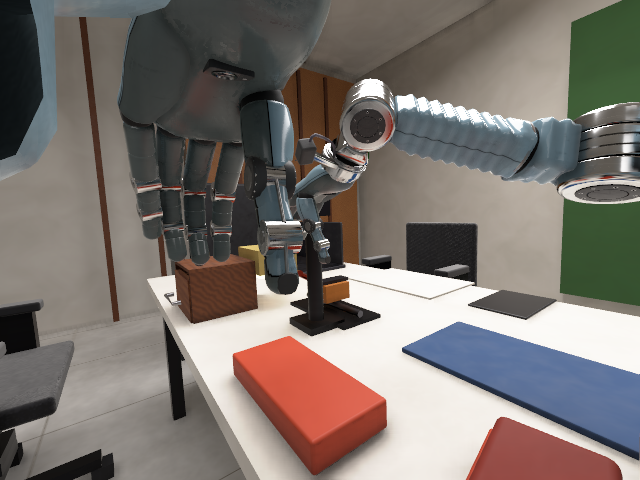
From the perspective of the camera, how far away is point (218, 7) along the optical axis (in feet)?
0.322

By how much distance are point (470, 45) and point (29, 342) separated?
444.7 centimetres

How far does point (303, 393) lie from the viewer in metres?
0.428

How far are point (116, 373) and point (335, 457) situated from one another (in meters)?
2.267

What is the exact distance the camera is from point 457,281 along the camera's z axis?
117.1 centimetres

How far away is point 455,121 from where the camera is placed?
327mm

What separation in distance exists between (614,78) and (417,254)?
217.8cm

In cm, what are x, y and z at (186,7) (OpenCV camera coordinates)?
(-4.6, -8.0, 9.9)

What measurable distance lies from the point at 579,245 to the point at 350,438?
10.467 feet

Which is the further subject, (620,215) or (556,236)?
(556,236)

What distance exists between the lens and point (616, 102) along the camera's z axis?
232.4cm

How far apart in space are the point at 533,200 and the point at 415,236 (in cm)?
170.5

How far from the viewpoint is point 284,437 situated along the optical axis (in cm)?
39.5

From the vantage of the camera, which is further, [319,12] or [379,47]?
[379,47]

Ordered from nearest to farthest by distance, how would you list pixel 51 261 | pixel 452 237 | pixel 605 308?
pixel 452 237
pixel 605 308
pixel 51 261

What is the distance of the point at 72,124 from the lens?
2757 mm

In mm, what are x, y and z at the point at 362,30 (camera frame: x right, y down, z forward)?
(511, -2518, 3473)

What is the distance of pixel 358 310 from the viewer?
80.2 centimetres

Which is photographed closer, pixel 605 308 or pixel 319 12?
pixel 319 12

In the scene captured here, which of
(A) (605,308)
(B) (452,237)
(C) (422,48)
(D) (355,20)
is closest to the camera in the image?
(B) (452,237)

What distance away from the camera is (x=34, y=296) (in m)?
2.672

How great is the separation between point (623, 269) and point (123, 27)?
5.129 meters

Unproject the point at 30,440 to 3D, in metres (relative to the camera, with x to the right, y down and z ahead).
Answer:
(-1.415, 0.980, 1.412)
